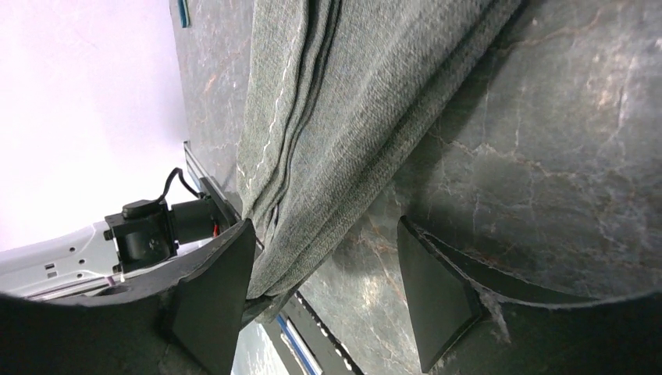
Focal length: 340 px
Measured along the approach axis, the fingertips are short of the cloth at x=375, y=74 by 0.018 m.
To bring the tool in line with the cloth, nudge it right.
